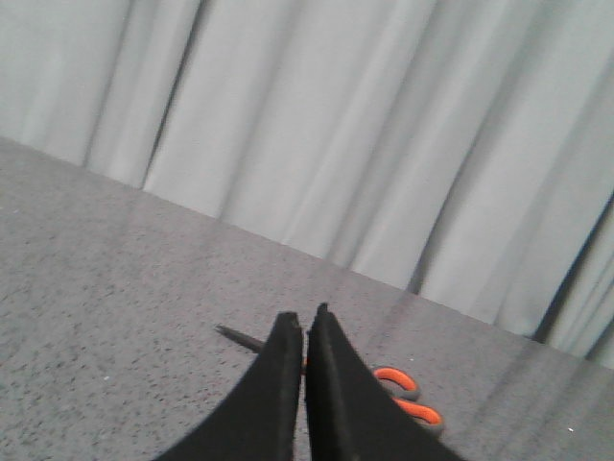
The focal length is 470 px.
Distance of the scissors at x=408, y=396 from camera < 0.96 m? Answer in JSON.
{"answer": true}
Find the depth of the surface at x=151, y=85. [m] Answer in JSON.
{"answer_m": 0.563}
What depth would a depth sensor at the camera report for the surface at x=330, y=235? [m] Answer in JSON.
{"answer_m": 0.648}
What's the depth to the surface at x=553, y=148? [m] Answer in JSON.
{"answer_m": 0.639}
